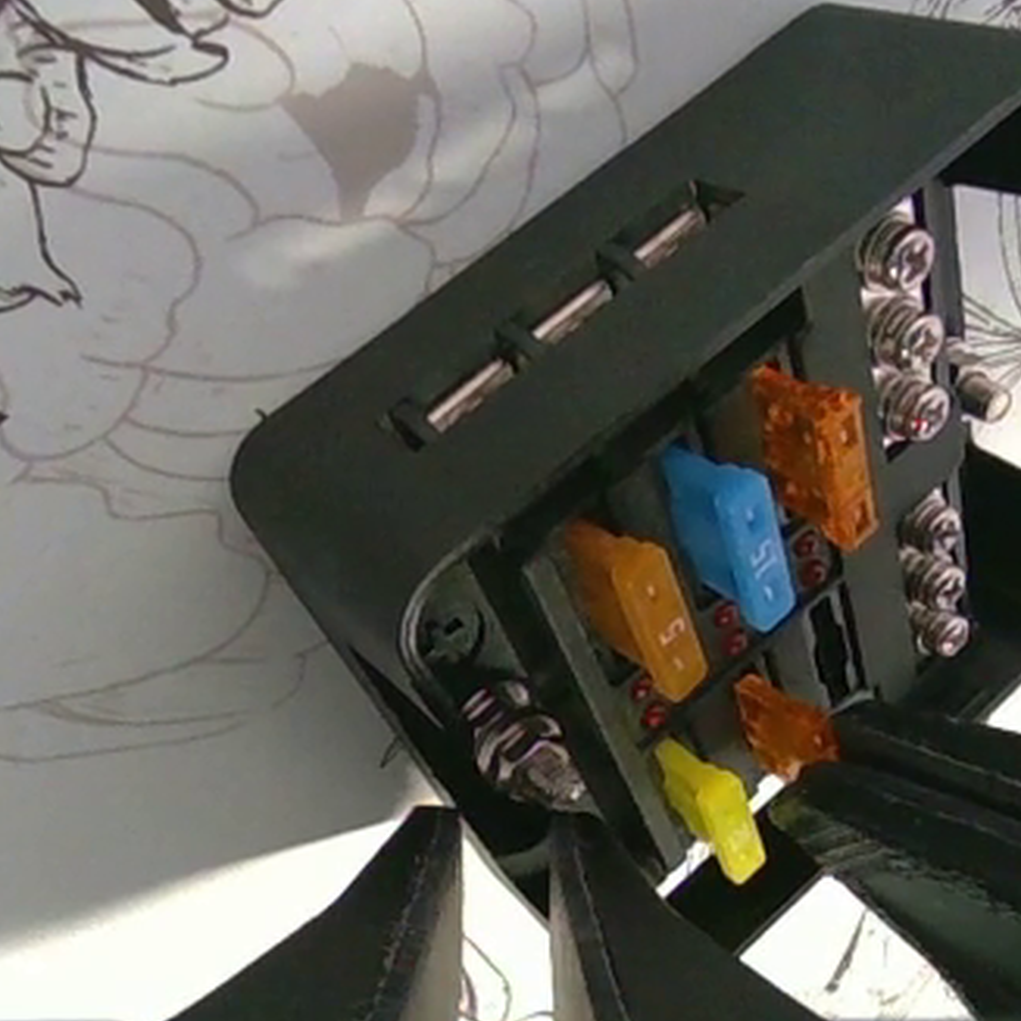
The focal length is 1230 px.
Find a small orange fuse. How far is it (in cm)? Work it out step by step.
Position in the image: (788, 735)
Opposite edges: (766, 681), (803, 767)
Span in the image = √((803 - 766)² + (767 - 681)²) = 94 px
Actual span ≈ 1.1 cm
Depth = focal length × actual span / span in the image = 1230 × 1.1 / 94 = 14.4 cm
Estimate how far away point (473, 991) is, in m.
0.18
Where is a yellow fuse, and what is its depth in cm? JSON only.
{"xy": [707, 791], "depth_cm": 13.6}
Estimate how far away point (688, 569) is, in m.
0.12
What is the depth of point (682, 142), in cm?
12.2
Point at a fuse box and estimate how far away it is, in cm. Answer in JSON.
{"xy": [651, 501], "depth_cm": 11.8}
